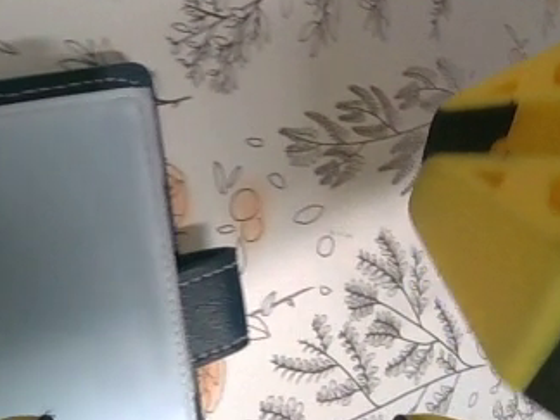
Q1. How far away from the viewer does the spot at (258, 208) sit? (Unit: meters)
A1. 0.161 m

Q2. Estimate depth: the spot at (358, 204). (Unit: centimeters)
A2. 18.9 cm

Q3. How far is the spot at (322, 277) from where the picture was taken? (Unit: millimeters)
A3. 180 mm

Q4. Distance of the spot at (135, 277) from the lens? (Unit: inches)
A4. 4.8 in

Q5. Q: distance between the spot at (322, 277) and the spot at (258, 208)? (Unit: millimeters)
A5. 31 mm

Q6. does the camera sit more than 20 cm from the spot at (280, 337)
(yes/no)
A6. no

